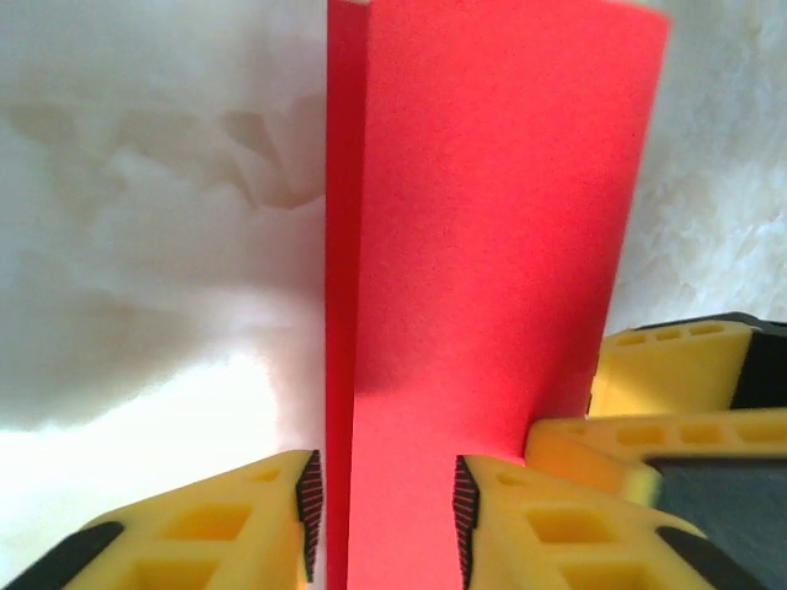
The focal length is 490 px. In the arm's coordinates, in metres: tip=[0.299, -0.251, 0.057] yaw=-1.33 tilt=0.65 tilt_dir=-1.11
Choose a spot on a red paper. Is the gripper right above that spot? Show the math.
Red paper: at (509, 105)
Spot straight below the gripper: (289, 385)
Gap right in the picture ≈ 0.039 m
Gap up in the picture ≈ 0.069 m
Picture right, in the arm's axes = (cos(yaw), sin(yaw)) = (cos(-1.33), sin(-1.33)) = (0.238, -0.971)
Picture up, in the arm's axes = (-sin(yaw), cos(yaw)) = (0.971, 0.238)
Move = gap right * picture right + gap up * picture up = 0.039 * (0.238, -0.971) + 0.069 * (0.971, 0.238) = (0.076, -0.021) m
Goal = tip + move = (0.299, -0.251) + (0.076, -0.021) = (0.375, -0.272) m
Length of the move = sqrt(0.076^2 + (-0.021)^2) = 0.079 m
Lined up (within 0.02 m)? 0.079 >= 0.02, so no
